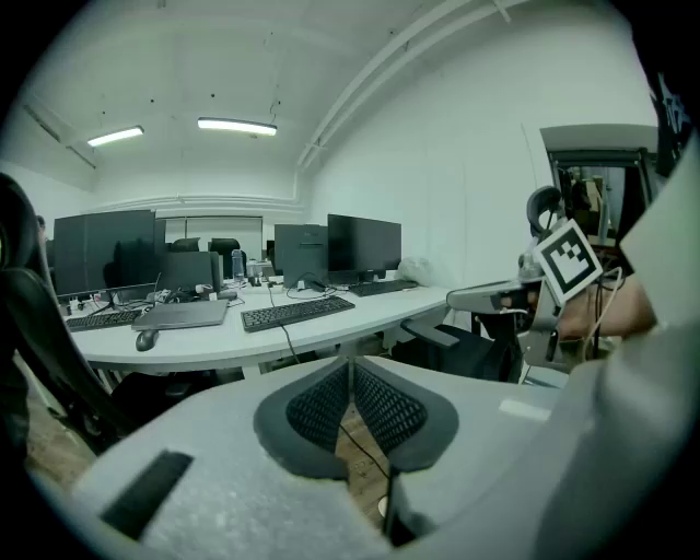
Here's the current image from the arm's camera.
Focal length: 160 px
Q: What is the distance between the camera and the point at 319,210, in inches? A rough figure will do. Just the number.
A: 120
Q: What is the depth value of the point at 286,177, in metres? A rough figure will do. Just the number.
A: 3.07
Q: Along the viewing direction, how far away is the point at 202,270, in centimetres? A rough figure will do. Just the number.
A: 70
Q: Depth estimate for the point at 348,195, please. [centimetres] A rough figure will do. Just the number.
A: 223
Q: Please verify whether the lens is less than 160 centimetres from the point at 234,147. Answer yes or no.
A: no
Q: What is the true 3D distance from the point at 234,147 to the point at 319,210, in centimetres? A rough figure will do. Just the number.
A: 218
